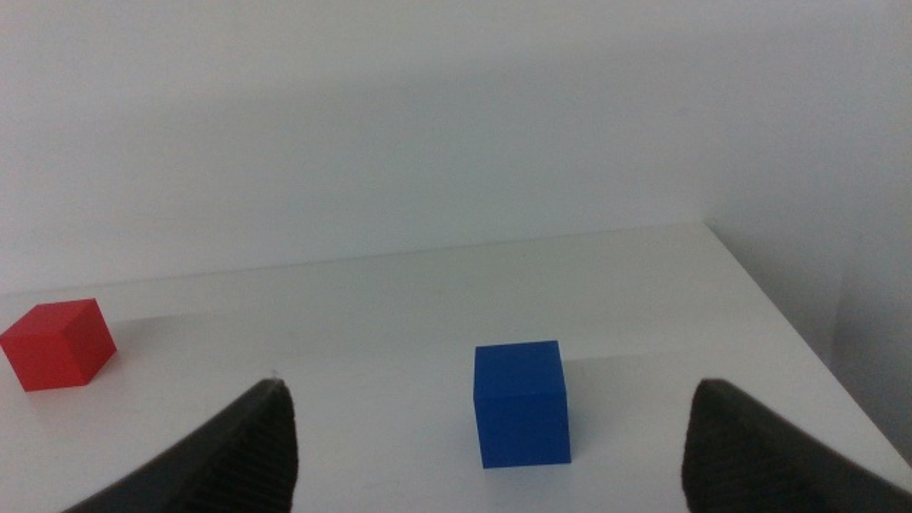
Q1. Which way should I push the blue cube at pixel (520,389) to get it farther from the red cube at pixel (59,342): left or right, from the camera's view?
(A) right
(B) left
A1. A

Q2. One statement says the red cube at pixel (59,342) is right of the image centre; another says it is left. Which should be rejected, the first or the second?
(A) the second
(B) the first
A2. B

